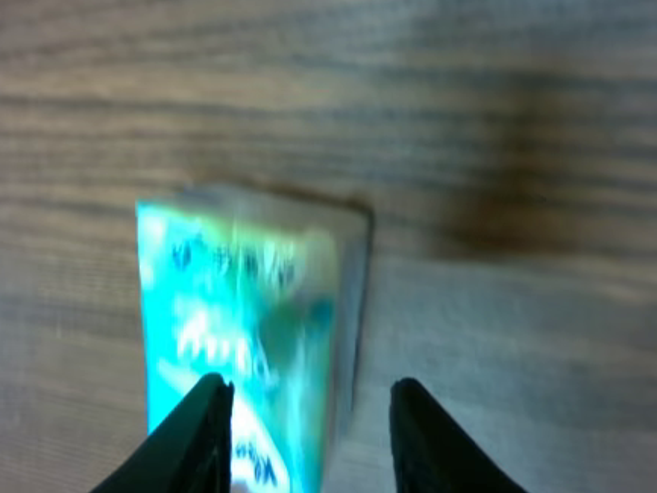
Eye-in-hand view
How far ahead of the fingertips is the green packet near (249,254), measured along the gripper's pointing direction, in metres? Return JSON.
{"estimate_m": 0.021}

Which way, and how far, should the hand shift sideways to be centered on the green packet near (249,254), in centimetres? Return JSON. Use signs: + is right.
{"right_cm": -1.6}

